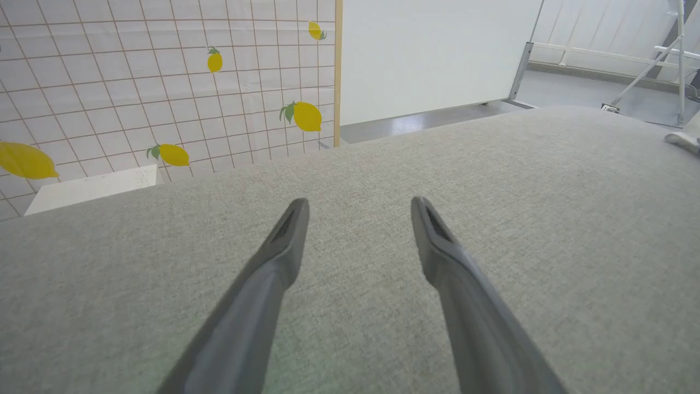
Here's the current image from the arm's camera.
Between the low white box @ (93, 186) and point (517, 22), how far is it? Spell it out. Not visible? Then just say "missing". one hundred sixty-three centimetres
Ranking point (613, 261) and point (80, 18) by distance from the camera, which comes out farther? point (80, 18)
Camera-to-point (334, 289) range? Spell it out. twelve centimetres
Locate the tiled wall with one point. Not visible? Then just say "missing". (164, 81)
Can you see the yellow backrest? no
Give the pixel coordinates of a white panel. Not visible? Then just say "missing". (432, 54)
